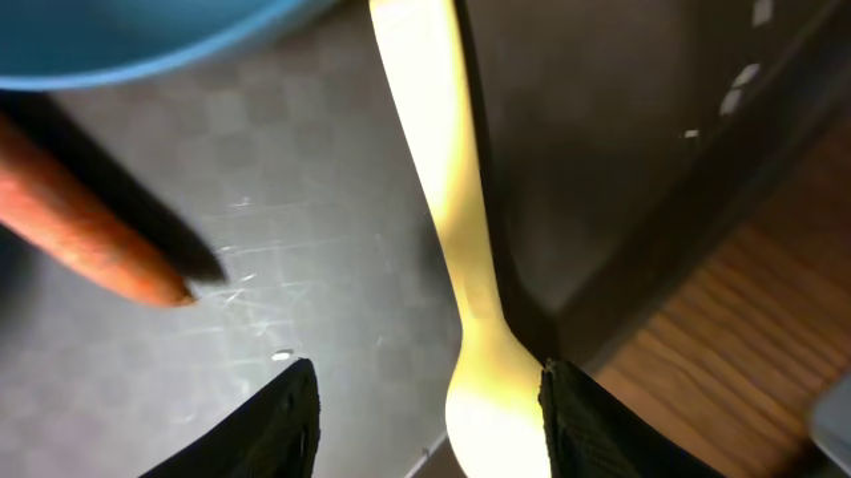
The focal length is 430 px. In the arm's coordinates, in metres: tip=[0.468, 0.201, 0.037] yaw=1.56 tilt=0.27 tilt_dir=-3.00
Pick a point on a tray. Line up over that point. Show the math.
Tray: pixel (306, 306)
Where the gripper would land: (427, 326)
Offset right in the picture ≈ -0.038 m
Offset up in the picture ≈ 0.006 m
Picture right, in the arm's axes = (cos(yaw), sin(yaw)) = (cos(1.56), sin(1.56)) = (0.011, 1.000)
Picture up, in the arm's axes = (-sin(yaw), cos(yaw)) = (-1.000, 0.011)
Move = offset right × picture right + offset up × picture up = -0.038 × (0.011, 1.000) + 0.006 × (-1.000, 0.011) = (-0.006, -0.038) m
Target = tip + move = (0.468, 0.201) + (-0.006, -0.038) = (0.462, 0.163) m
Length of the move = √((-0.006)² + (-0.038)²) = 0.038 m
Lined up before moving (within 0.02 m)? 0.038 ≥ 0.02, so no
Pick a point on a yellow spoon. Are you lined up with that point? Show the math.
Yellow spoon: pixel (432, 173)
Where the gripper would land: (427, 326)
Offset right in the picture ≈ 0.001 m
Offset up in the picture ≈ 0.048 m
Picture right, in the arm's axes = (cos(yaw), sin(yaw)) = (cos(1.56), sin(1.56)) = (0.011, 1.000)
Picture up, in the arm's axes = (-sin(yaw), cos(yaw)) = (-1.000, 0.011)
Move = offset right × picture right + offset up × picture up = 0.001 × (0.011, 1.000) + 0.048 × (-1.000, 0.011) = (-0.048, 0.002) m
Target = tip + move = (0.468, 0.201) + (-0.048, 0.002) = (0.420, 0.203) m
Length of the move = √((-0.048)² + 0.002²) = 0.048 m
Lined up (within 0.02 m)? 0.048 ≥ 0.02, so no
